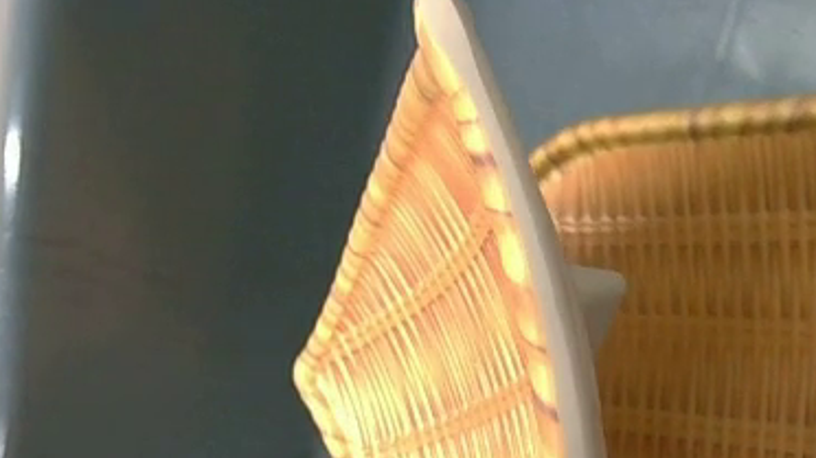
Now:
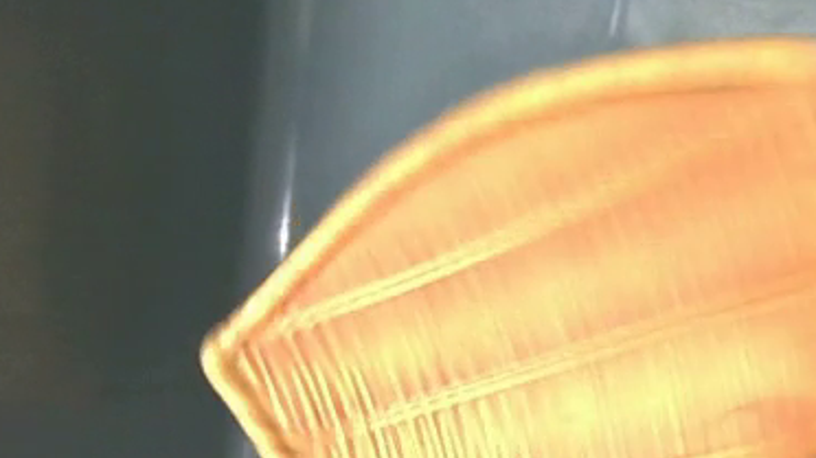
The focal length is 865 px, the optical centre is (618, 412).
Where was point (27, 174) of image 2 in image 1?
[172, 153]
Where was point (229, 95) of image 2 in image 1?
[351, 90]
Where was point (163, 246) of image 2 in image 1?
[281, 225]
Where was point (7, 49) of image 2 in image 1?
[167, 40]
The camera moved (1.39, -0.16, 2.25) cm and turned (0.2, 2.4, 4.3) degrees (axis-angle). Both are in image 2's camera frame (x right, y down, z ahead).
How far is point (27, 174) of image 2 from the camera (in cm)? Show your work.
Match in image 1: (172, 153)
Lens distortion: too large to triangulate
Estimated depth ≈ 28.5 cm
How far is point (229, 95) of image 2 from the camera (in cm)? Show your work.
Match in image 1: (351, 90)
Lens distortion: small
Without the rotation = (351, 90) rotated by (-0.2, -2.4, -4.3) degrees = (287, 111)
Parallax in x = 287 − 229 = 58 px
Pixels from centre = 287 − 618 = -331 px
Depth = (focal length × move right − pixels from centre × move ahead) / parallax = (865 × 1.39 − (-331) × 2.25) / 58 = (1202.35 − (-744.75)) / 58 = 1947.1 / 58 = 33.6 cm
